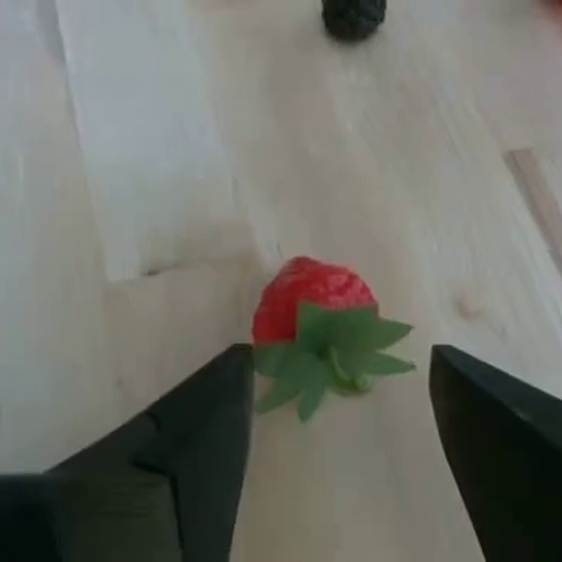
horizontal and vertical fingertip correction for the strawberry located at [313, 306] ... 0.9 cm to the left, 0.8 cm up.
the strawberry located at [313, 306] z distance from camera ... 12.0 cm.
